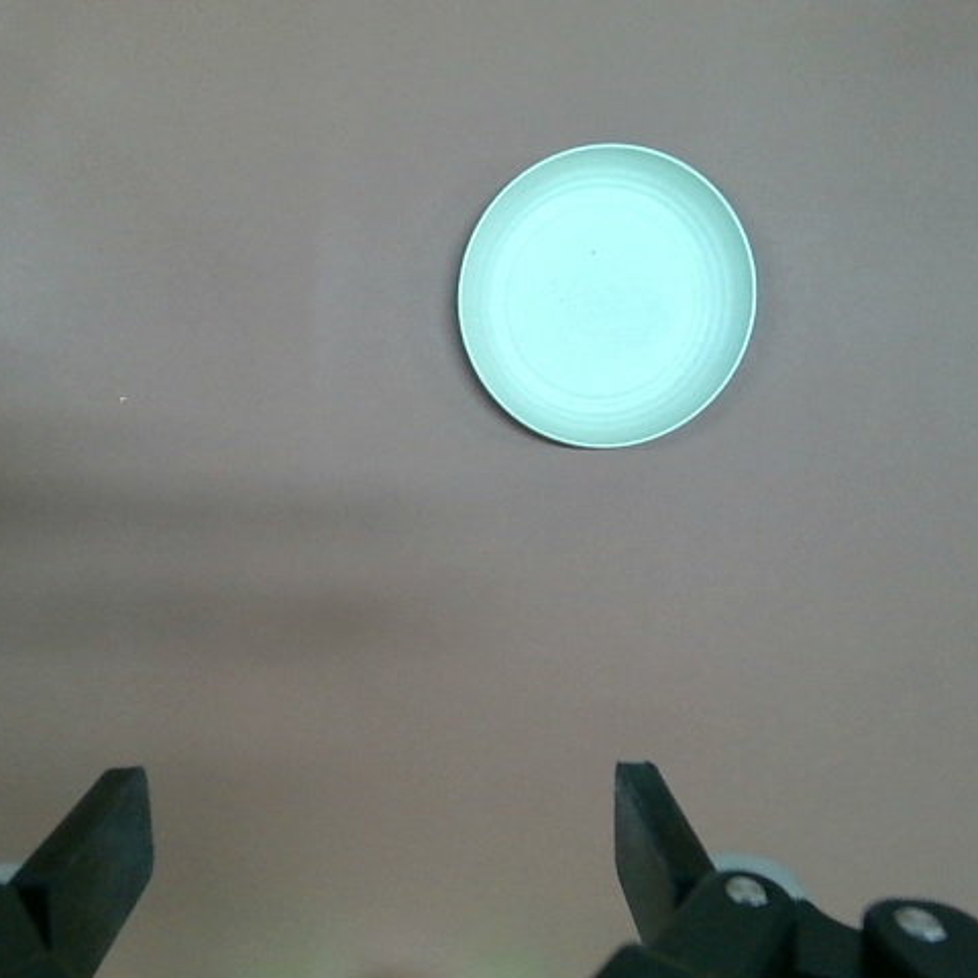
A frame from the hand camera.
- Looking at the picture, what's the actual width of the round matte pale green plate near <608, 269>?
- 0.221 meters.
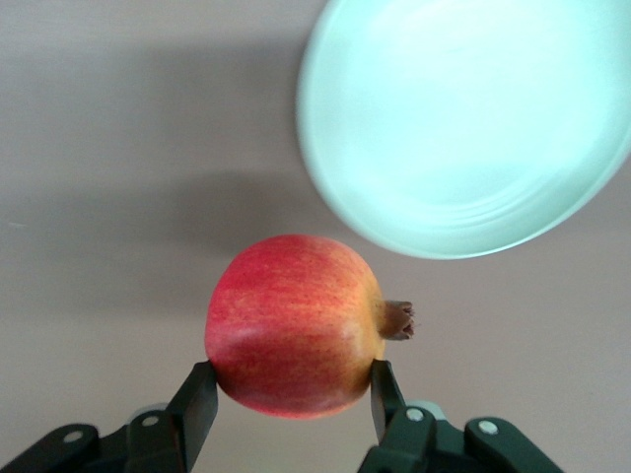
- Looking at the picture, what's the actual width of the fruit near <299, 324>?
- 0.071 meters.
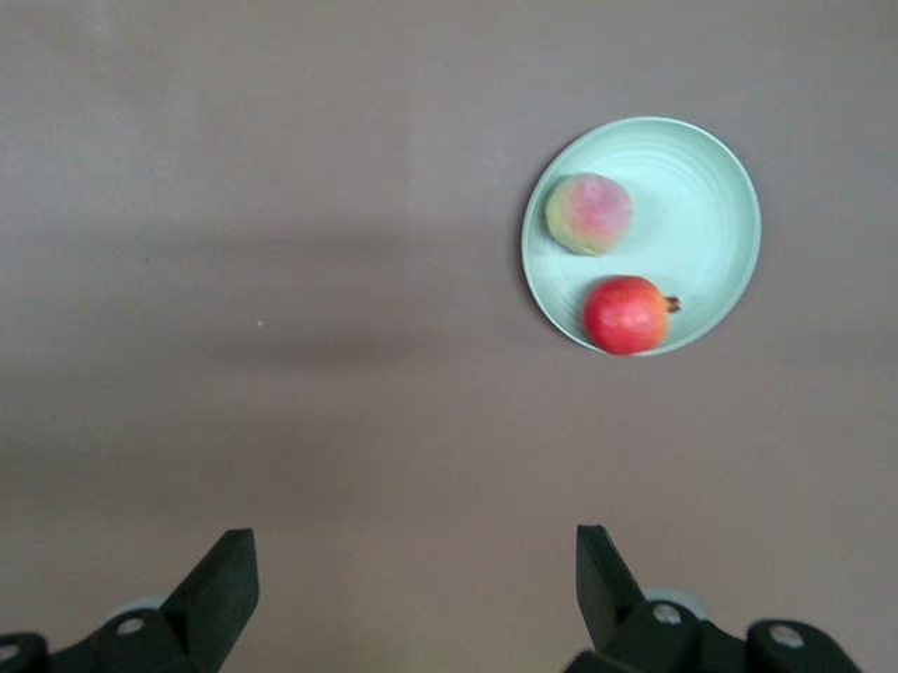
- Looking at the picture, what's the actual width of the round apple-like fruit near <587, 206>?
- 0.072 meters.
